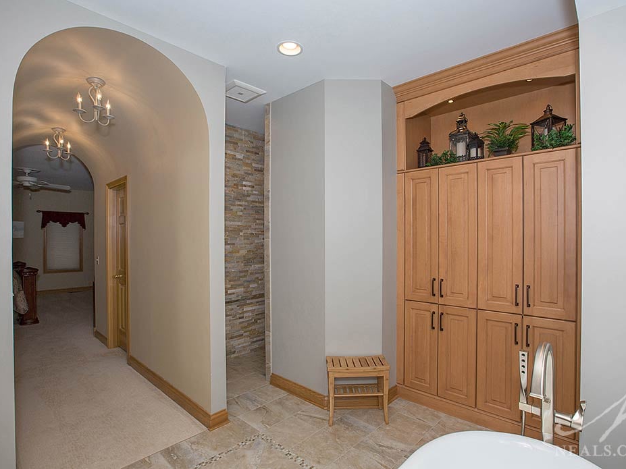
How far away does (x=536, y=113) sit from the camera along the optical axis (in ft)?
8.80

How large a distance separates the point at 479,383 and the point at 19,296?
22.6 feet

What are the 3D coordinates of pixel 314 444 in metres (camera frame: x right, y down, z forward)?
(0.01, 1.50, 2.39)

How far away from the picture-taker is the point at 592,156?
176 cm

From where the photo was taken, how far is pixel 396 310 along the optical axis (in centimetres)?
309

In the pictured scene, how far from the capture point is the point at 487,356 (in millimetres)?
2598

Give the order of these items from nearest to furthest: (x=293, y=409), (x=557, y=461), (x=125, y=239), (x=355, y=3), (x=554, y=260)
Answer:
(x=557, y=461)
(x=355, y=3)
(x=554, y=260)
(x=293, y=409)
(x=125, y=239)

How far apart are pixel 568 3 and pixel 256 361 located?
4189 mm

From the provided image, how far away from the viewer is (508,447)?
1.42 metres

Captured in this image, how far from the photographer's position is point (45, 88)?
294 cm

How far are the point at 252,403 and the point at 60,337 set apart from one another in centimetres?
379

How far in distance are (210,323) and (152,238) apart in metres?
1.32

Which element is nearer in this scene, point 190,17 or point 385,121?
point 190,17

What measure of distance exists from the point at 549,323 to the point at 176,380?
3063 mm

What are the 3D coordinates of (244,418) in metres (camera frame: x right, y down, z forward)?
(-0.56, 1.50, 2.76)

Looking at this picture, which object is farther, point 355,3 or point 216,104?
point 216,104

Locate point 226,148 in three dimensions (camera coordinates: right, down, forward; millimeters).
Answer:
(-1038, -1034, 4072)

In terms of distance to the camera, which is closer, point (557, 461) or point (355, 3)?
point (557, 461)

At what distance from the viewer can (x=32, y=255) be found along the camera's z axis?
341 inches

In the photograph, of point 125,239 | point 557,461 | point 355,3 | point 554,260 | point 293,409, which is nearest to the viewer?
point 557,461

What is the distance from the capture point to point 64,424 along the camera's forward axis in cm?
269

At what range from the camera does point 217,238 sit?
8.77 feet

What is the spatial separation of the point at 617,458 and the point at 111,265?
5.18 m
